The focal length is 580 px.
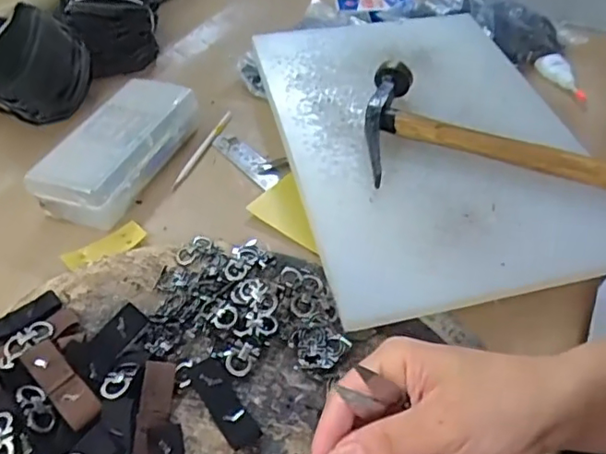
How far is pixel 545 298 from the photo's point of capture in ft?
1.395

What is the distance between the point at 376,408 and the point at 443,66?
421 millimetres

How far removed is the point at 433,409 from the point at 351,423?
0.131 ft

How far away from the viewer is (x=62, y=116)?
1.980 feet

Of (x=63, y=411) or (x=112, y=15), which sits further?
(x=112, y=15)

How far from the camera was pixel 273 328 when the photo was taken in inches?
15.64

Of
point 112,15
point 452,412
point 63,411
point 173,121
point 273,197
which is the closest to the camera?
point 452,412

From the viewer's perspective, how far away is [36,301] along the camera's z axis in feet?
1.389

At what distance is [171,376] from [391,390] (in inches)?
5.97

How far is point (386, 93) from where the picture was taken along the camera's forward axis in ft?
1.716

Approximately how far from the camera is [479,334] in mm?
415

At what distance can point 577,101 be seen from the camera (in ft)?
2.047

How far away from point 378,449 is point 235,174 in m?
0.333

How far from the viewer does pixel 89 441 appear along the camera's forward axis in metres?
0.327

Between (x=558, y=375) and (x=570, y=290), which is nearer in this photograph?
(x=558, y=375)

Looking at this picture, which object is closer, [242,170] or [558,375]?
[558,375]

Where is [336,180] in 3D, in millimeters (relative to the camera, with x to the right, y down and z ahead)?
(28, -39, 476)

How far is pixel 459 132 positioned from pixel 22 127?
44.9 cm

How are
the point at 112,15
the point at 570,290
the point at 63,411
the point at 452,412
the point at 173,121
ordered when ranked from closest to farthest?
1. the point at 452,412
2. the point at 63,411
3. the point at 570,290
4. the point at 173,121
5. the point at 112,15

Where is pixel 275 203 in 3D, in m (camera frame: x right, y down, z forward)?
(-0.023, -0.020, 0.496)

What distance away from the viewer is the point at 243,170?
555 mm

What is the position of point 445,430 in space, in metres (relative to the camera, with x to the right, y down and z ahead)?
(0.065, 0.092, 0.266)

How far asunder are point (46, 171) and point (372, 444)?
35.3 cm
